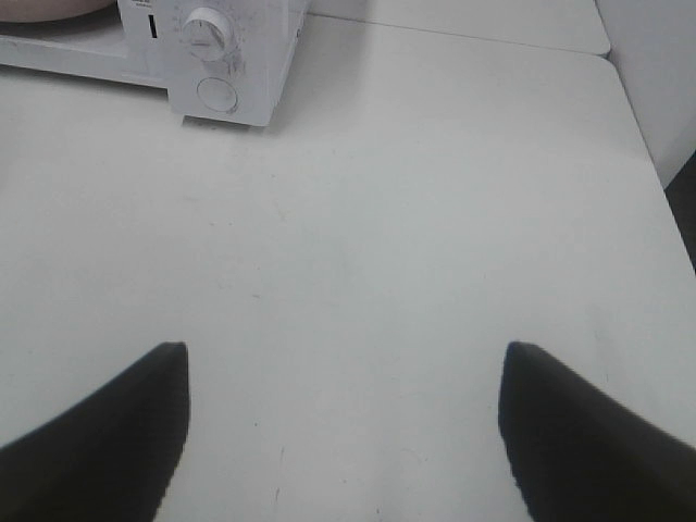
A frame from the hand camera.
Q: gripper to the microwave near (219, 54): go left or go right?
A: Left
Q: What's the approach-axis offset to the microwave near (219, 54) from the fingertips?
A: Roughly 0.367 metres
